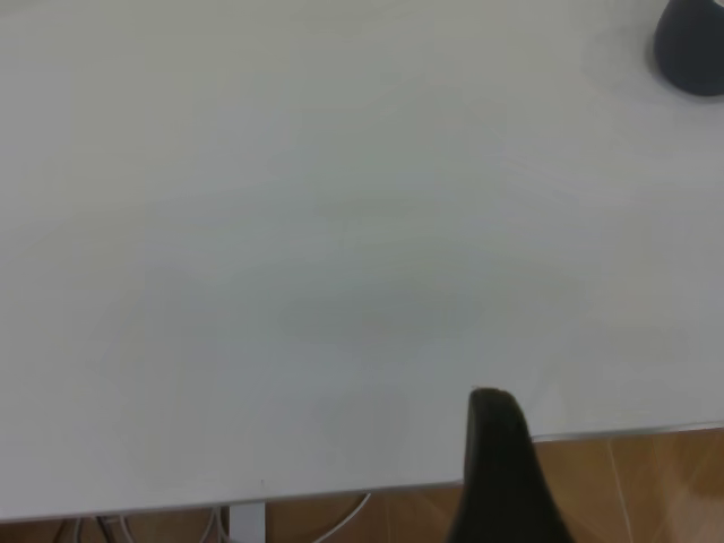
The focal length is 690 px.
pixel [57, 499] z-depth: 43.8 cm
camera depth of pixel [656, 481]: 134.1 cm
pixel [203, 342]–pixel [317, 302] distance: 8.4 cm
